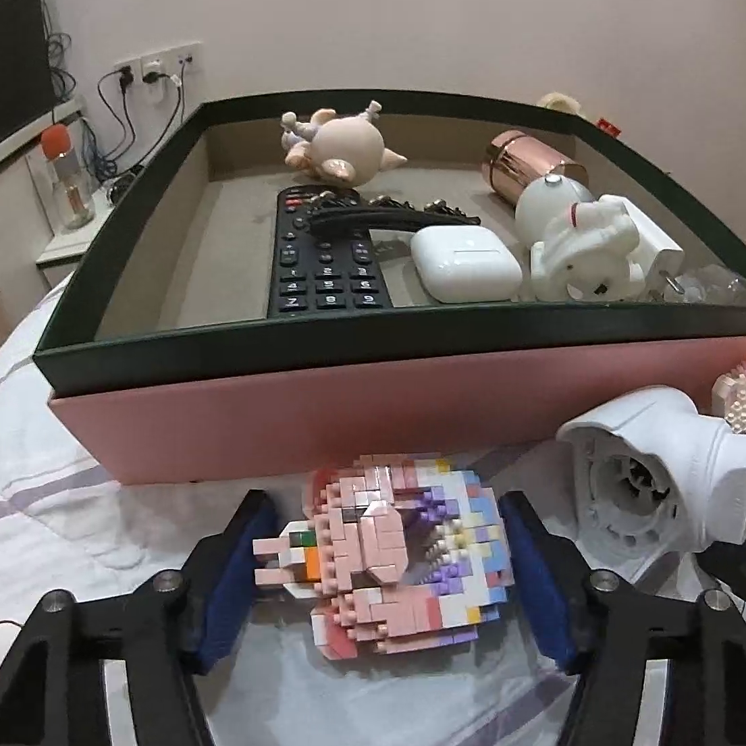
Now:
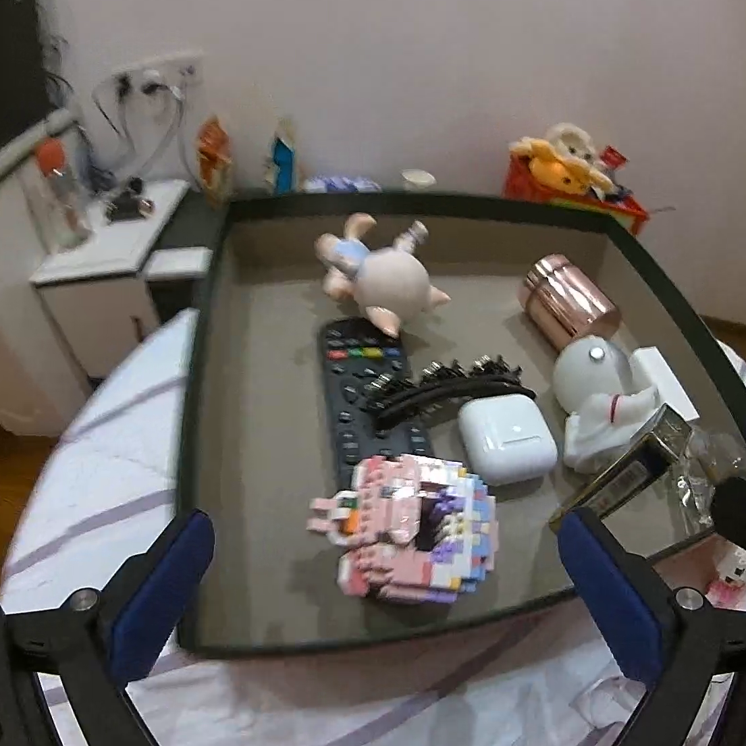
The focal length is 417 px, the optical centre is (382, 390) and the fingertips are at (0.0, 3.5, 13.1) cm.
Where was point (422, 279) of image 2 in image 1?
[376, 136]
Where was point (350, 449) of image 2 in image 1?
[288, 264]
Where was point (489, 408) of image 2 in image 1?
[442, 232]
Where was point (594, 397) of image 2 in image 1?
[555, 219]
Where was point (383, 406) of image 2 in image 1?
[324, 215]
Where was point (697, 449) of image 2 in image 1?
[686, 280]
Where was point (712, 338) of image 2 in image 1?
[688, 195]
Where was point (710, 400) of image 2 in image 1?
[693, 247]
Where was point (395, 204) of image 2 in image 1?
[358, 100]
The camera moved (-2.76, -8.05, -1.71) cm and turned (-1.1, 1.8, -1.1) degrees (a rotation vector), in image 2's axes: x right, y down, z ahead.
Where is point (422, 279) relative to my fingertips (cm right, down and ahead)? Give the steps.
Match in image 1: (376, 136)
Lens distortion: too large to triangulate
Depth by eye ≈ 20.6 cm
Right of the camera ≈ 2.1 cm
Down from the camera ≈ -5.6 cm
Offset = (right, down, depth) - fingertips = (2.1, -5.6, 20.6) - (0.0, 3.5, 13.1) = (2.1, -9.1, 7.5) cm
Would closing now pinch that exact spot? no
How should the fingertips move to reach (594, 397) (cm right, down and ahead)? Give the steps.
Match in image 1: (555, 219)
Lens distortion: too large to triangulate
Depth by eye ≈ 17.9 cm
Right of the camera ≈ 10.0 cm
Down from the camera ≈ 0.4 cm
Offset = (right, down, depth) - fingertips = (10.0, 0.4, 17.9) - (0.0, 3.5, 13.1) = (10.0, -3.1, 4.8) cm
Would closing now pinch that exact spot? no
